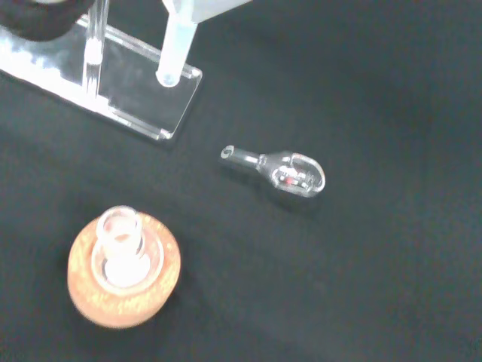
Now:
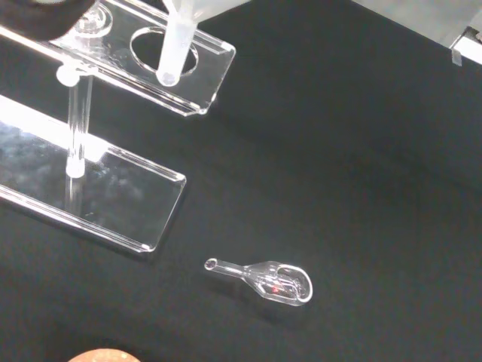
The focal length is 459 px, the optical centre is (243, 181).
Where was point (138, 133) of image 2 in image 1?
[154, 28]
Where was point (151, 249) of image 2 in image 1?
[168, 136]
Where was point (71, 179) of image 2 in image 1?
[90, 65]
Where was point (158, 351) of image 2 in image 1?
[178, 225]
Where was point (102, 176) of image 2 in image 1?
[120, 65]
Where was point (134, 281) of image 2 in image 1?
[153, 164]
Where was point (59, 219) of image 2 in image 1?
[78, 102]
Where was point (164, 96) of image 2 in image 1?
out of view
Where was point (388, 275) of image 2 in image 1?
[397, 177]
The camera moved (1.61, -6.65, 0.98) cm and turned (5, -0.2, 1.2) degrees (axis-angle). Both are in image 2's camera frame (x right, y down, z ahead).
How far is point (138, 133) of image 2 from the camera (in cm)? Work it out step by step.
Same point in image 1: (154, 28)
Lens distortion: small
Corrected for the turn = (154, 28) rotated by (-5, 0.2, -1.2) degrees = (155, 73)
Parallax in y = 73 - 133 = -60 px
Pixels from centre = 73 - 181 = -108 px
Depth = (focal length * move down - pixels from centre * move ahead) / parallax = (459 * (-6.65) - (-108) * 0.98) / (-60) = (-3052.35 - (-105.84)) / (-60) = -2946.51 / (-60) = 49.1 cm
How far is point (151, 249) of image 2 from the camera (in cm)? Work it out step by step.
Same point in image 1: (168, 136)
Lens distortion: small
Corrected for the turn = (168, 136) rotated by (-5, 0.2, -1.2) degrees = (169, 178)
Parallax in y = 178 - 249 = -71 px
Pixels from centre = 178 - 181 = -3 px
Depth = (focal length * move down - pixels from centre * move ahead) / parallax = (459 * (-6.65) - (-3) * 0.98) / (-71) = (-3052.35 - (-2.94)) / (-71) = -3049.41 / (-71) = 42.9 cm
